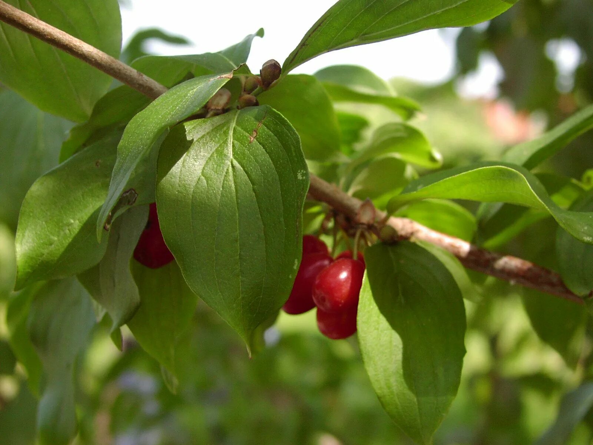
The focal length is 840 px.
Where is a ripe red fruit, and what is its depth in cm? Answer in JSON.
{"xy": [152, 244], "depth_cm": 20.9}
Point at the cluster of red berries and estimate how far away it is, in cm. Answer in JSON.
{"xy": [327, 288], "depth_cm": 20.7}
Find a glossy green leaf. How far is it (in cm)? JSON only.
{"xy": [235, 210], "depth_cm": 17.6}
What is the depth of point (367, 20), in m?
0.186
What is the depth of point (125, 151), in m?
0.172
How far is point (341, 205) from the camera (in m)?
0.229
